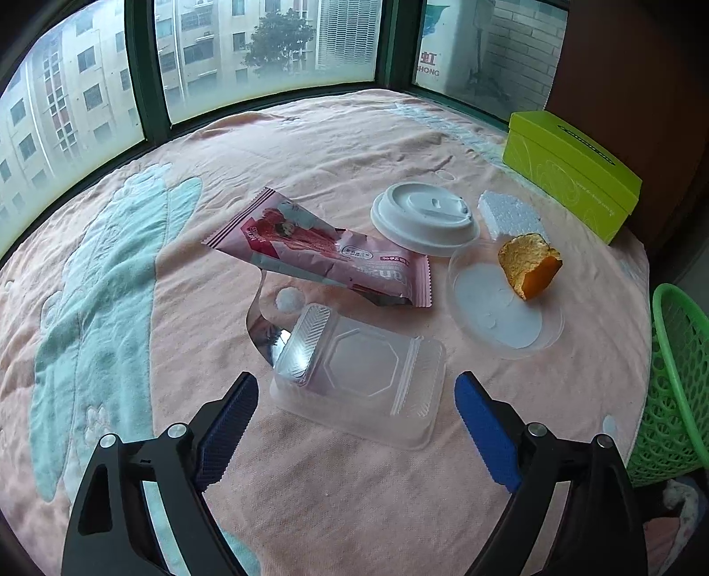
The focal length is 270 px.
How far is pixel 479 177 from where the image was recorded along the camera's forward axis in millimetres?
284

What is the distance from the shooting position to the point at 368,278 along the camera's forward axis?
0.470 feet

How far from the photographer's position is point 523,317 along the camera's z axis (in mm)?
168

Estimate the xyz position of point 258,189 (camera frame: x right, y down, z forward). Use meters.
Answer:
(-0.095, -0.111, 0.243)

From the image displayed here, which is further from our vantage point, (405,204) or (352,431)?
(405,204)

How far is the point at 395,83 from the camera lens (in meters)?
0.583

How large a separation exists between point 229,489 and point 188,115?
60.8 cm

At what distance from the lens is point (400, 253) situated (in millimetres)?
181

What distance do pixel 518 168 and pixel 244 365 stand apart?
418mm

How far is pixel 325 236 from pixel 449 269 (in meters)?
0.091

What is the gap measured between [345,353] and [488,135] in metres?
0.506

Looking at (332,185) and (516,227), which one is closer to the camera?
(516,227)

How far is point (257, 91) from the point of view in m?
0.439

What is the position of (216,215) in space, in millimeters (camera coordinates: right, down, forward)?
(-125, -79, 218)

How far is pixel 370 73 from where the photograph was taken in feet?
1.850

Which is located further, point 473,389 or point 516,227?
point 516,227

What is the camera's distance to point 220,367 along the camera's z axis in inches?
5.53
